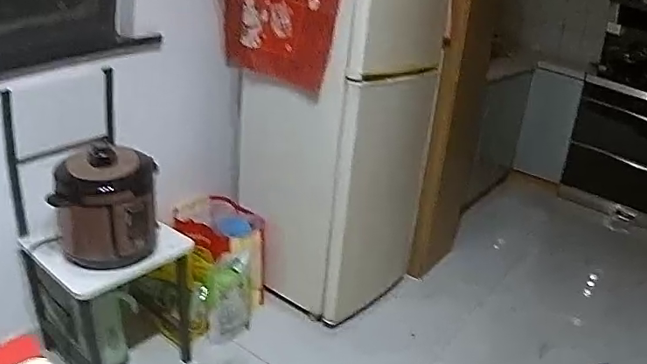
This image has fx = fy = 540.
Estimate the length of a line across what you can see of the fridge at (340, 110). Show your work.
Physical span ≈ 65.6 cm
Endpoints: (241, 95), (430, 125)
Span in the image = √((430 − 241)² + (125 − 95)²) = 191 px
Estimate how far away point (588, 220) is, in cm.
300.2
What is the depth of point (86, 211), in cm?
116.9
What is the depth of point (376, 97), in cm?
155.9
